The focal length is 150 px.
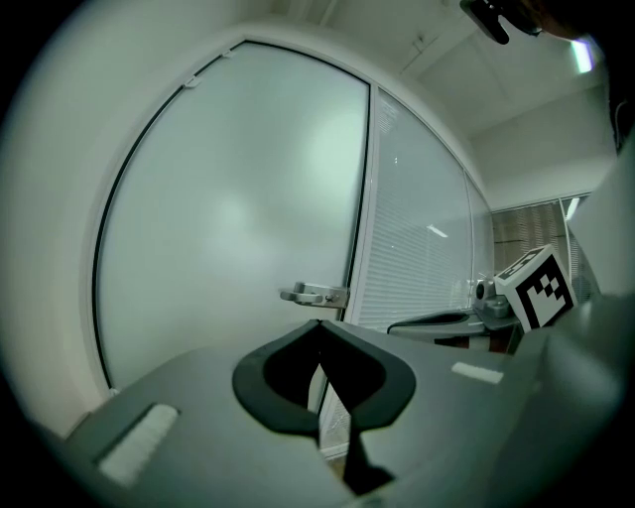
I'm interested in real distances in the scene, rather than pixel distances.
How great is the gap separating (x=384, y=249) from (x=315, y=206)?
1.010ft

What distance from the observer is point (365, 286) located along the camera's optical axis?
507 millimetres

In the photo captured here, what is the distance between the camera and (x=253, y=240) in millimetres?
392

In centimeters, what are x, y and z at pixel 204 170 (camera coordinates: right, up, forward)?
(-33.0, 23.8, 34.3)

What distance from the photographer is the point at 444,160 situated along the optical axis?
0.852m

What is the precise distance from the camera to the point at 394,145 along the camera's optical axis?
0.614 metres

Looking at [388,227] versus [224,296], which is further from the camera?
[388,227]

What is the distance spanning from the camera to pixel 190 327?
31.6 centimetres

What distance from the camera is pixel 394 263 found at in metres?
0.564

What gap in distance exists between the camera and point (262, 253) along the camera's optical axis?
399 mm

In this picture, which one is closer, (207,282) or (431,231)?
(207,282)

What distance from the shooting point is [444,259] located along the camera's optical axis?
0.729m

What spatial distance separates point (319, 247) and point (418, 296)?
1.799 ft

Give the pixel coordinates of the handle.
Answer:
(316, 298)

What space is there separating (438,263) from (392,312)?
0.429m

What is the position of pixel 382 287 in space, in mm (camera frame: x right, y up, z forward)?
(246, -136, 537)

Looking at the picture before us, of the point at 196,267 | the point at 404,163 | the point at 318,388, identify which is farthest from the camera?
the point at 404,163

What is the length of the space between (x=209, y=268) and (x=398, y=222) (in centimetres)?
69.0
